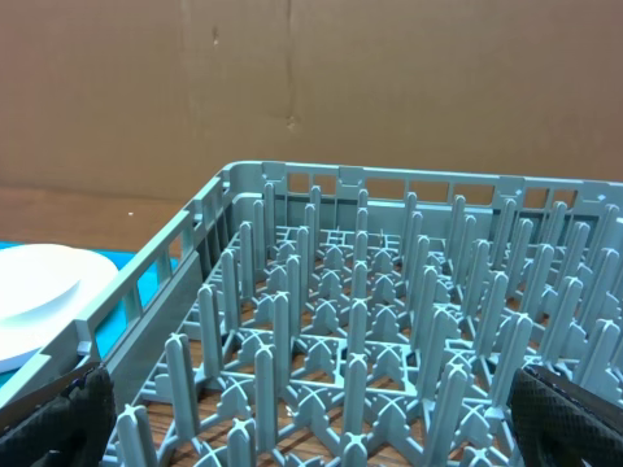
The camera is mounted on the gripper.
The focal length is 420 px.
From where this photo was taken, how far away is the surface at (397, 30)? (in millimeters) 512 millimeters
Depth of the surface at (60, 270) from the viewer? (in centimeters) 38.1 centimeters
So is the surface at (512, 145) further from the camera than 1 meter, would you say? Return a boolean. False
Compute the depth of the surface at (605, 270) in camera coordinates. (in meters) 0.358 meters
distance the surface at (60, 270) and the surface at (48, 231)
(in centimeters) 23.0 centimeters
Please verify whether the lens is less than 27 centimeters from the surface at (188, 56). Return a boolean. False
